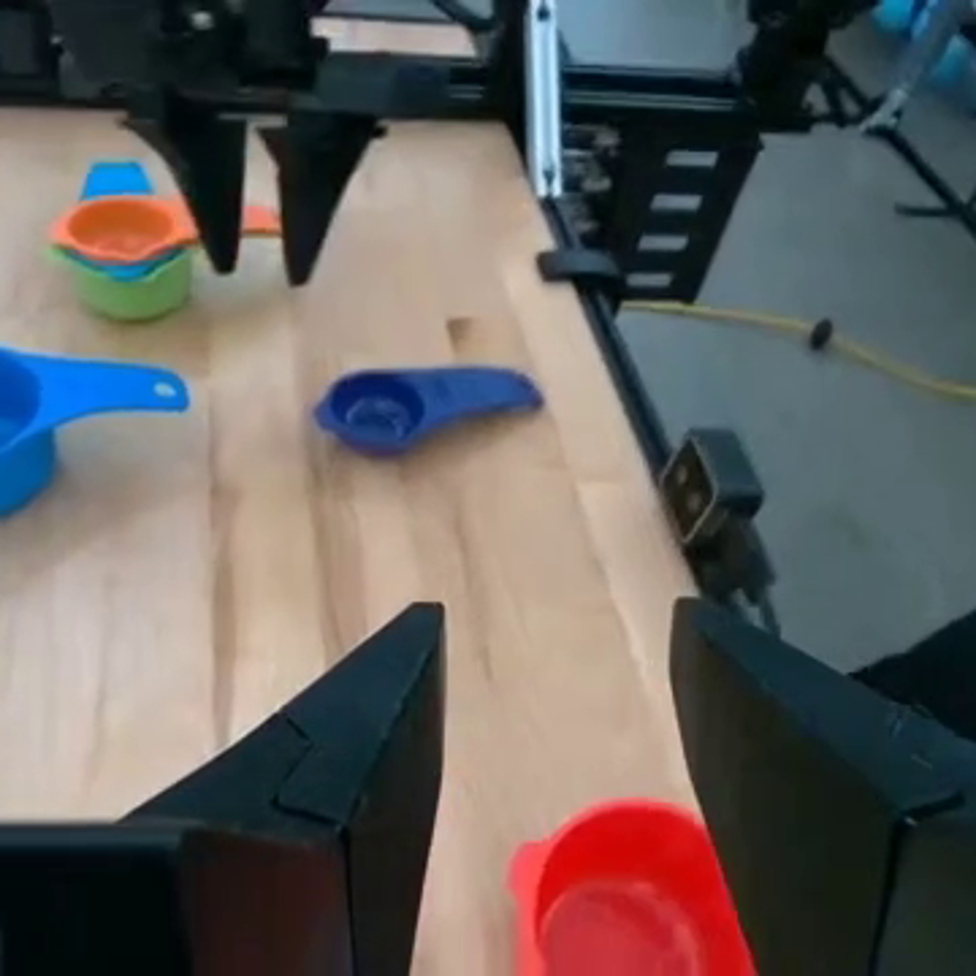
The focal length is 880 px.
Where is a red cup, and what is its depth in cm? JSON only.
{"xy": [619, 890], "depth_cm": 33.0}
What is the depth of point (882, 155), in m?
2.647
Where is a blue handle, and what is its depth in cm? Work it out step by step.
Position in the image: (88, 389)
Edges: (38, 392), (172, 372)
Size in the image = √((172 - 38)² + (392 - 372)²) = 135 px
True size ≈ 6.1 cm
Distance = focal length · true size / size in the image = 880 · 6.1 / 135 = 39.8 cm
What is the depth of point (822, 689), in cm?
7.9
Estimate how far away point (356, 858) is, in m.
0.062
